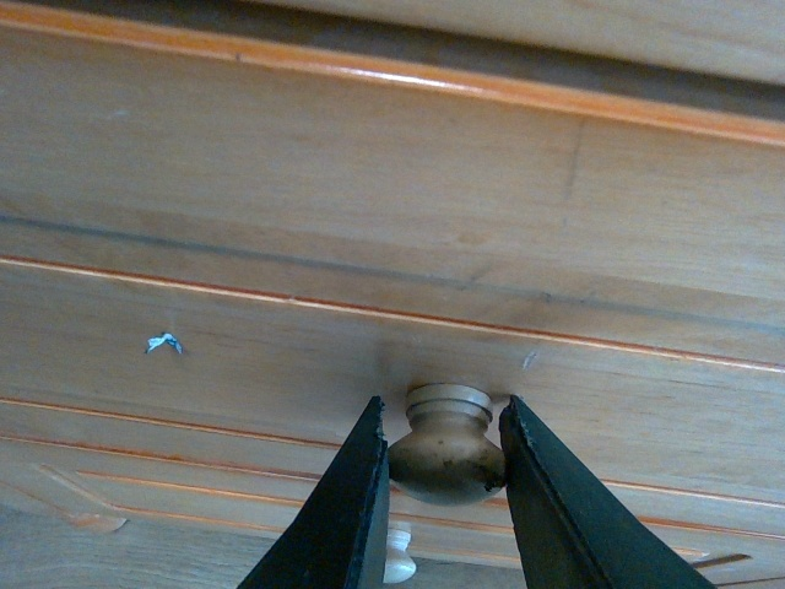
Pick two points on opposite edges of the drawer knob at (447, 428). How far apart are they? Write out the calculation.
True size ≈ 2.2 cm
Edges: (447, 383), (447, 504)
Apparent size = 504 − 383 = 121 px
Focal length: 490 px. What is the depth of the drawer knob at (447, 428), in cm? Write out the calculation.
Distance from the camera = focal length × true size ÷ apparent size = 490 × 2.2 ÷ 121 = 8.9 cm
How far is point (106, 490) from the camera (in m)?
0.214
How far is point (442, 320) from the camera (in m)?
0.075
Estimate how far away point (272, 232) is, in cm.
6.3
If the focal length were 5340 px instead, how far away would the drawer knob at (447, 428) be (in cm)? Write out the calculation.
Distance from the camera = focal length × true size ÷ apparent size = 5340 × 2.2 ÷ 121 = 97.1 cm
